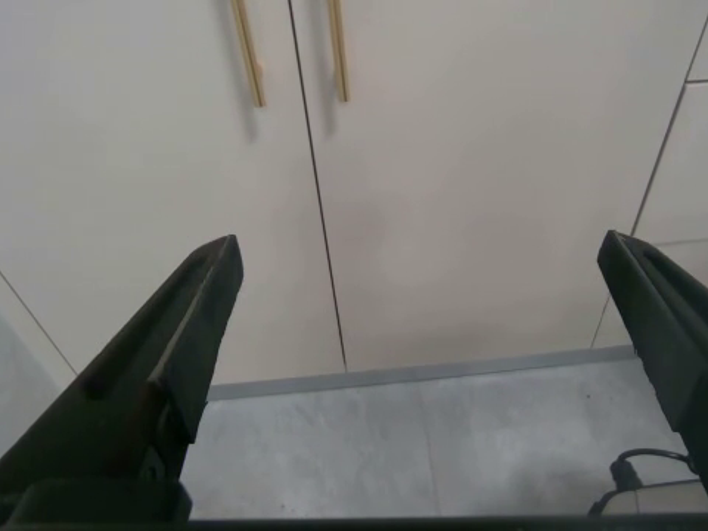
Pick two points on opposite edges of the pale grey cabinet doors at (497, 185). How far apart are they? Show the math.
Real size ≈ 39.1 cm
Endpoints: (325, 185), (645, 185)
Size in pixels = 645 - 325 = 320 px
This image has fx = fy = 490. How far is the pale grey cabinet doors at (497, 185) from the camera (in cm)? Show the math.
Depth = focal length · real size / size in pixels = 490 · 39.1 / 320 = 59.9 cm
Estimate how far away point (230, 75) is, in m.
0.46
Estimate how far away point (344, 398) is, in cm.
85.5
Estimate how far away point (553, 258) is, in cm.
65.6
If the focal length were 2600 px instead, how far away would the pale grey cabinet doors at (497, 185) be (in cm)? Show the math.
Depth = focal length · real size / size in pixels = 2600 · 39.1 / 320 = 317.7 cm
